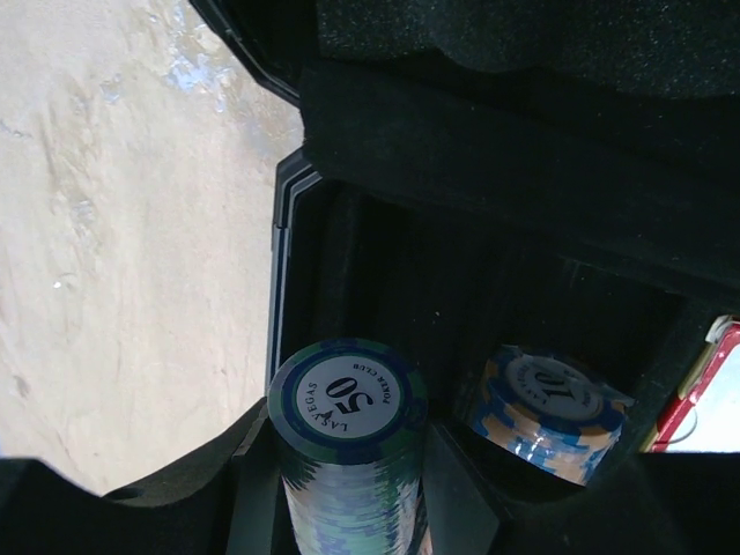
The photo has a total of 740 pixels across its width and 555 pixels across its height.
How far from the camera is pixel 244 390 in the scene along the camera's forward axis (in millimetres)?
255

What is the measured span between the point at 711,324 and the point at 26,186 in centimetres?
30.8

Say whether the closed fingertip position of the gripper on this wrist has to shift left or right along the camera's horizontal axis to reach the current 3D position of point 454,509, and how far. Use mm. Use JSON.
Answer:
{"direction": "right", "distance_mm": 22}

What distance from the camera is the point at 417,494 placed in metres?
0.138

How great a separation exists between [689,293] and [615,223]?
0.036 metres

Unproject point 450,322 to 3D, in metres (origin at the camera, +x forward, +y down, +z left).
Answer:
(0.162, 0.014, -0.026)

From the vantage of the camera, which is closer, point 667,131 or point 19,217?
point 667,131

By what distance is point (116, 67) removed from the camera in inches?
8.01

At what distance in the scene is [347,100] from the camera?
0.331 ft

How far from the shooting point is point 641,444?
0.472 ft

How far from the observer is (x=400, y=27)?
0.294 feet

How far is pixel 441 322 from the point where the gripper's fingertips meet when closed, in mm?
41

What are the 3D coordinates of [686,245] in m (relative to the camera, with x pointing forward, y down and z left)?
(0.084, -0.005, -0.053)

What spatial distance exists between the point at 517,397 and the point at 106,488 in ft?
1.208

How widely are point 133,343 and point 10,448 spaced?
0.869ft

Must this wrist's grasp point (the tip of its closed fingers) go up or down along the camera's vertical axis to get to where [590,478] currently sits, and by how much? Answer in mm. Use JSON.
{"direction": "down", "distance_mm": 21}

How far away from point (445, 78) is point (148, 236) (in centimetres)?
18.8

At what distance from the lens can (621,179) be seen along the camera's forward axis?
86 mm

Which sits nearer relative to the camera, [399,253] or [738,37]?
[738,37]

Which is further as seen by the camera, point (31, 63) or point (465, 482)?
point (31, 63)

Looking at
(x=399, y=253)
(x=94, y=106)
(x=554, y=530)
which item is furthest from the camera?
(x=94, y=106)

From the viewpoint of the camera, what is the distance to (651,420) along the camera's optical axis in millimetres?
140

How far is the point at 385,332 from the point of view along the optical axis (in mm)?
172

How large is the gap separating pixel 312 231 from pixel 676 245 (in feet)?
0.290

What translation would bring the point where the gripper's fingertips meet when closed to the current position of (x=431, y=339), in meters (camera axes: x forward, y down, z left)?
(0.022, -0.017, -0.026)

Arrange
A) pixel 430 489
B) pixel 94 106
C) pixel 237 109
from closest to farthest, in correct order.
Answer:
pixel 430 489 < pixel 237 109 < pixel 94 106

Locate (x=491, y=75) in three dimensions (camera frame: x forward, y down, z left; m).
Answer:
(0.092, -0.037, -0.022)
